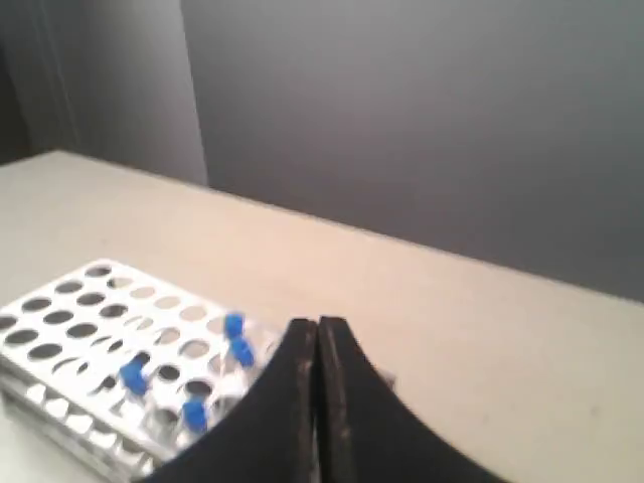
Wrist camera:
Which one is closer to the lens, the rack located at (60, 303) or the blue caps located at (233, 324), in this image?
the blue caps
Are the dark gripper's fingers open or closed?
closed
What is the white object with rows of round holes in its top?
a rack
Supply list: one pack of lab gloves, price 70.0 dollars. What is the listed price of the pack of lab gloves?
70.0 dollars
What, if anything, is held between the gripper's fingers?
nothing visible
